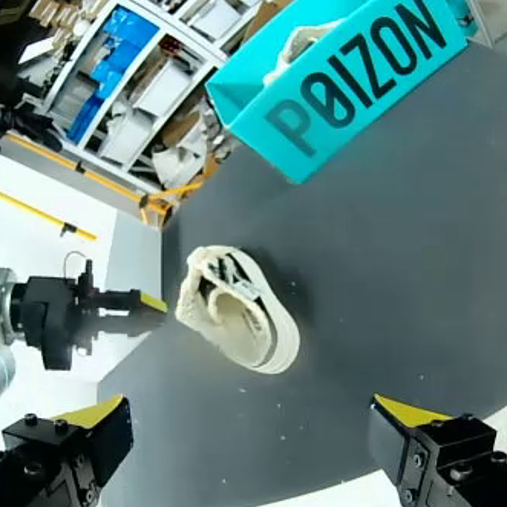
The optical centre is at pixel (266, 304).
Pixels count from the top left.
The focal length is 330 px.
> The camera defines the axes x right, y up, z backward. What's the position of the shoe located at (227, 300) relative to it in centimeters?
(-3.2, -1.4, -41.7)
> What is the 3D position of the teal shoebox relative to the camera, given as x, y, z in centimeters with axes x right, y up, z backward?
(19.9, 35.1, -30.7)
